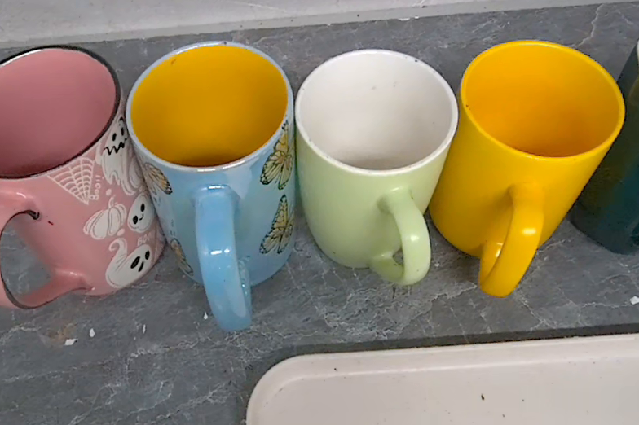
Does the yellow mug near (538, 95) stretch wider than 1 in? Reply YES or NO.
YES

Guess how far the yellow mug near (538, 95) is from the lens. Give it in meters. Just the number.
0.318

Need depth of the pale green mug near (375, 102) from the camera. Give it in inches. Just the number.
12.4

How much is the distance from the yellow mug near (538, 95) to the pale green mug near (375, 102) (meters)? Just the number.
0.095

